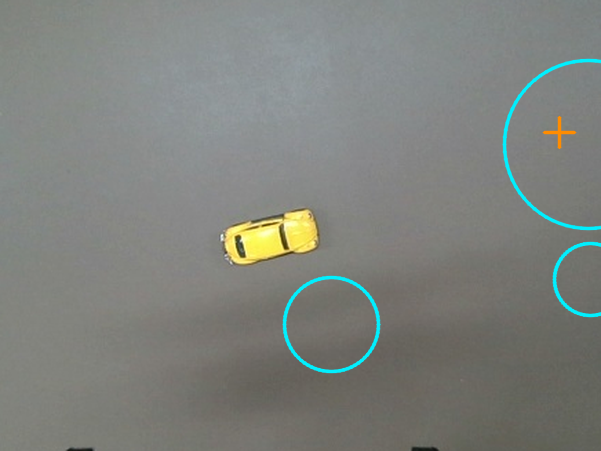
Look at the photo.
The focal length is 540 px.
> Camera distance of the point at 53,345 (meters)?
0.637
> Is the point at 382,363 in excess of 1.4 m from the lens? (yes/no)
no
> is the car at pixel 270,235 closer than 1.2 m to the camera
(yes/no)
yes
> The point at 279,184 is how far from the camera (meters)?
0.617
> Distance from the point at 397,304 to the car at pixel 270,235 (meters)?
0.174
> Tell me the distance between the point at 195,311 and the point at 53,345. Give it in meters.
0.182
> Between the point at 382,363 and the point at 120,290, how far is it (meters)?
0.327
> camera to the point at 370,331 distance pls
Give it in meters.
0.637
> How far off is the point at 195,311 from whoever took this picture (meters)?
0.634
